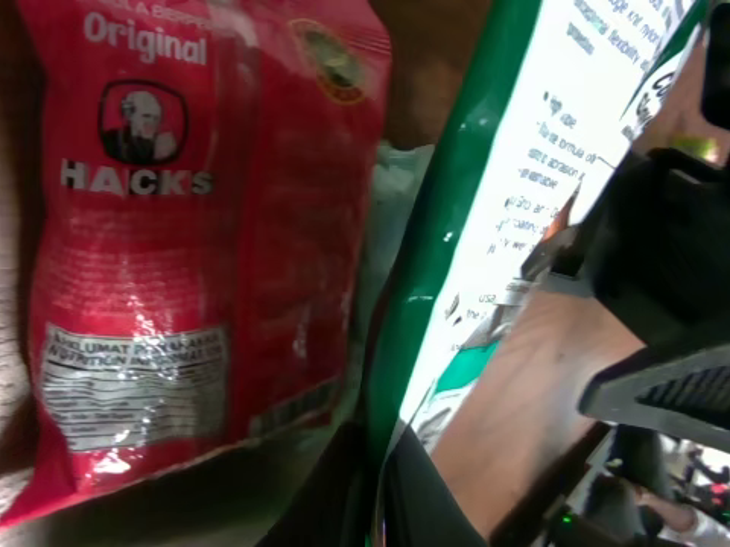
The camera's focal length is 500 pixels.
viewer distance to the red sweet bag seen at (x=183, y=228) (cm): 11.5
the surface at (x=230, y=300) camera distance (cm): 12.9
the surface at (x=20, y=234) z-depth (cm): 12.0
